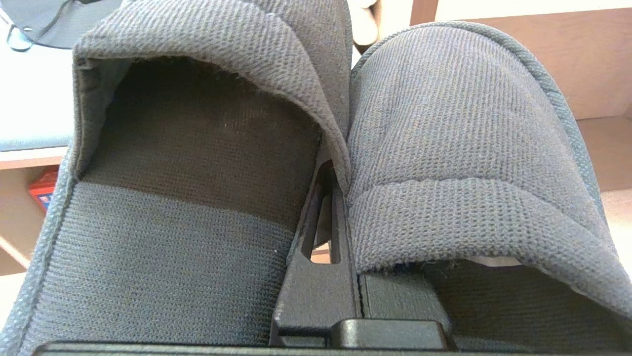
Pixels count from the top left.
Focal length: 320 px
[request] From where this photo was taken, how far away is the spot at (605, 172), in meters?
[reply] 1.107 meters, roughly.
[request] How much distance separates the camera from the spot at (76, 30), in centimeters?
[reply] The depth is 59.9 centimeters.
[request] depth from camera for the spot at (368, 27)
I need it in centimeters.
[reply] The depth is 62.4 centimeters.
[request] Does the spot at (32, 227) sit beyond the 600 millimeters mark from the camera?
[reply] Yes
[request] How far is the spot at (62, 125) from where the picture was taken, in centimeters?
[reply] 53.4 centimeters, roughly.
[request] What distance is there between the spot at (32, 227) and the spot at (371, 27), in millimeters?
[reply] ~876 millimeters
